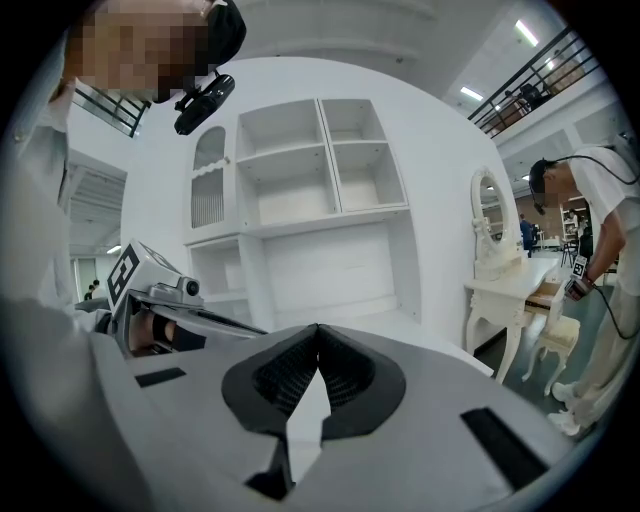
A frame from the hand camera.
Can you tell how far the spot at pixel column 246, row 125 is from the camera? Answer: The spot at pixel column 246, row 125 is at a depth of 62.4cm.
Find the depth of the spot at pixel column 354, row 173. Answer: The spot at pixel column 354, row 173 appears at a camera distance of 80.1cm.
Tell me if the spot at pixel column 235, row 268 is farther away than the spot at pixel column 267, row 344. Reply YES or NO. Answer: YES
